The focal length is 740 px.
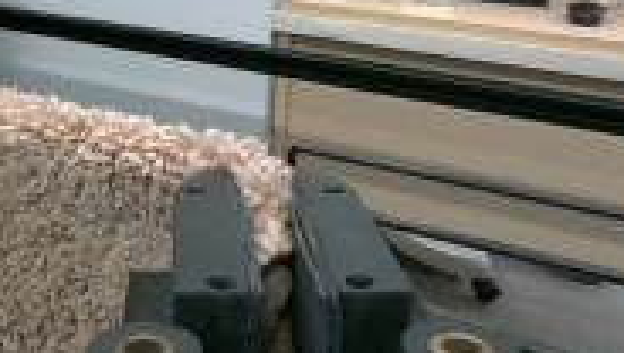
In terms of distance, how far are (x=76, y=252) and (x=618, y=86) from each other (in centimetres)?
128.4

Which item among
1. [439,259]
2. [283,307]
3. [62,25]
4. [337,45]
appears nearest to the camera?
[283,307]

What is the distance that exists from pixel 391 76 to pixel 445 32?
0.28 meters

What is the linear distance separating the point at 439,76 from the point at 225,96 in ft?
2.00

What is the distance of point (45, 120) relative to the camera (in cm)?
14.5

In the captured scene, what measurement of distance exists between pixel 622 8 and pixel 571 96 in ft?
1.94

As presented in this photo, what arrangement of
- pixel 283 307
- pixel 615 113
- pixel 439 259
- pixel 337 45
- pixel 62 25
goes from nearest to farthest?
pixel 283 307
pixel 615 113
pixel 62 25
pixel 337 45
pixel 439 259

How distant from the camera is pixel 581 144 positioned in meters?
1.39

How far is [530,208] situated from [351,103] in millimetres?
397

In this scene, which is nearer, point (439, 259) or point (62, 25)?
point (62, 25)

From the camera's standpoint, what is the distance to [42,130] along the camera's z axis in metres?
0.14

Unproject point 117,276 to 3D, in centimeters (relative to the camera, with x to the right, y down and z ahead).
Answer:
(-3.7, 1.9, 13.6)

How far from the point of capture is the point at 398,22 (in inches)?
55.36

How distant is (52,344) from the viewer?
14.7cm

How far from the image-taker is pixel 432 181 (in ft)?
4.99

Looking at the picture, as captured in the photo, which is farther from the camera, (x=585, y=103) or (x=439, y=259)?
(x=439, y=259)

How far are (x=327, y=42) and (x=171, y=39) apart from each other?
13.60 inches

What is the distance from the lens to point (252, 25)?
150.4 centimetres

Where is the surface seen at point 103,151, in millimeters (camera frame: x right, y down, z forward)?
(-39, -5, 133)

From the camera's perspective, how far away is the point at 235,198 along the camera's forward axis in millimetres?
102

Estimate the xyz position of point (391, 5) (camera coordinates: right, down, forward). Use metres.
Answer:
(0.148, -0.334, 1.482)

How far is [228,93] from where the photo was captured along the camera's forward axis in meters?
1.59
